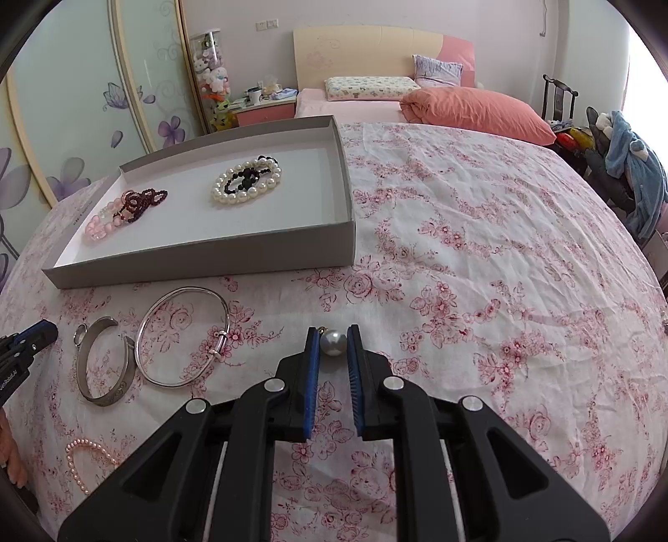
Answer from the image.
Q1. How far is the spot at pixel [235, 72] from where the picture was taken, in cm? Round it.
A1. 153

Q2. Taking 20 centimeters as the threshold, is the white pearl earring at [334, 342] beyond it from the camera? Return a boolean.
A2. False

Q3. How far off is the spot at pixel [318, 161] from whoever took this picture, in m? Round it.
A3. 0.25

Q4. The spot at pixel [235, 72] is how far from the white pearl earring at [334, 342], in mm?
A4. 2320

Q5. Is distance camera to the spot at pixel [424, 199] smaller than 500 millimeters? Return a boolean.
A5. True

